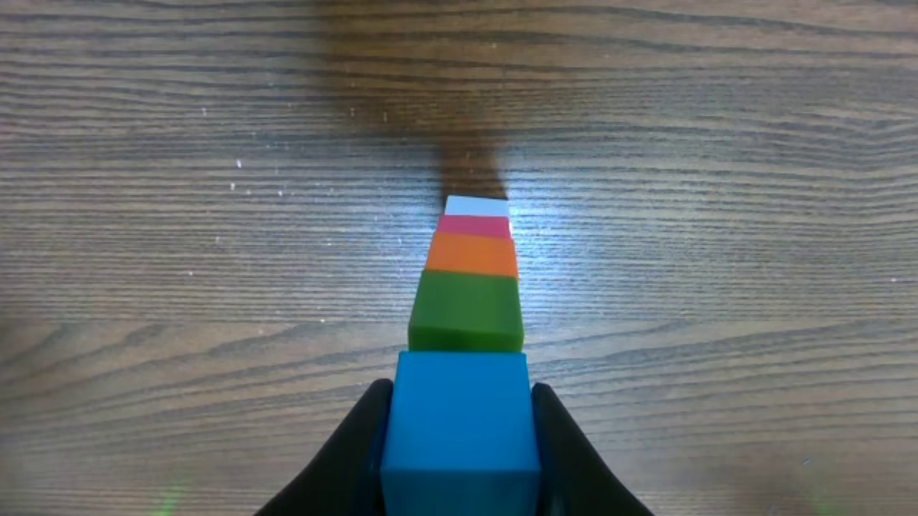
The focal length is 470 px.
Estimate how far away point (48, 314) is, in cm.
23.1
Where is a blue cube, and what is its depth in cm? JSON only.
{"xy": [461, 456], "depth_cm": 7.4}
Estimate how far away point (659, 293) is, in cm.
21.3
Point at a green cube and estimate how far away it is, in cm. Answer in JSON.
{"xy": [466, 317], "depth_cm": 10.7}
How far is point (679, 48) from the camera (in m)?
0.17
